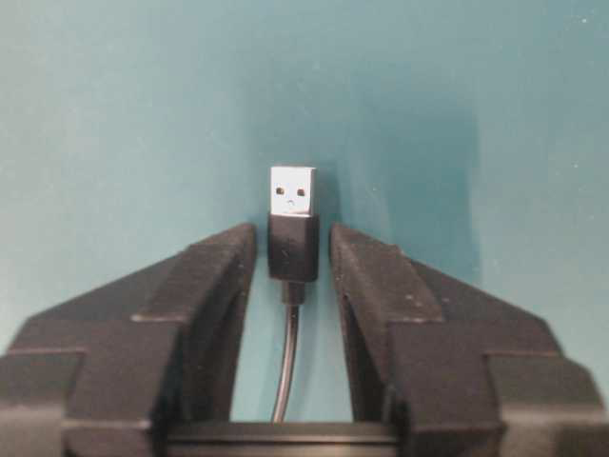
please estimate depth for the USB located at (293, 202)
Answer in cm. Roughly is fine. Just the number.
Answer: 16
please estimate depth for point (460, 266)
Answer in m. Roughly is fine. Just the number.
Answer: 0.16
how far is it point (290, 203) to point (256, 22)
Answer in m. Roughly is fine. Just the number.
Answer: 0.05
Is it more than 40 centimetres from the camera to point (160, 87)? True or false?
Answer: false
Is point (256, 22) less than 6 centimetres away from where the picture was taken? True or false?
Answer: false
